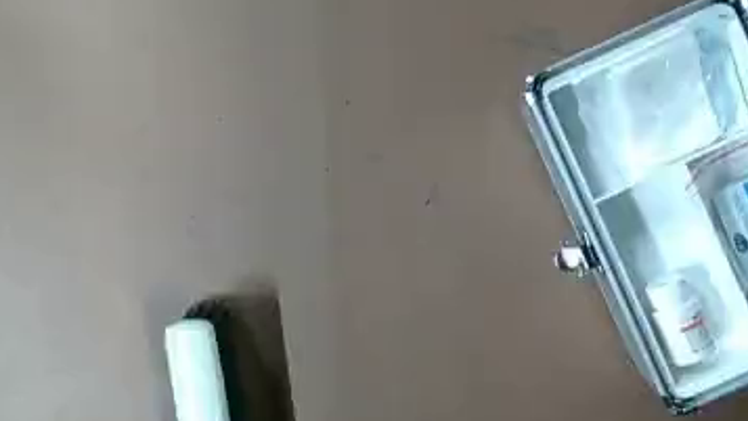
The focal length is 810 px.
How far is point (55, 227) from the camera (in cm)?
65.8
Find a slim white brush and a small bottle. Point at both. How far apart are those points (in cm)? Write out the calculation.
Slim white brush: at (187, 340), depth ~ 60.5 cm
Small bottle: at (677, 304), depth ~ 55.3 cm
Difference across the image ~ 35.5 cm
Depth difference = 60.5 - 55.3 = 5.2 cm
Total distance = sqrt(difference across the image**2 + depth difference**2) = sqrt(35.5**2 + 5.2**2) = 35.9 cm
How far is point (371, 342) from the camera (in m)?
0.66
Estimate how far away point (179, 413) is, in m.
0.61
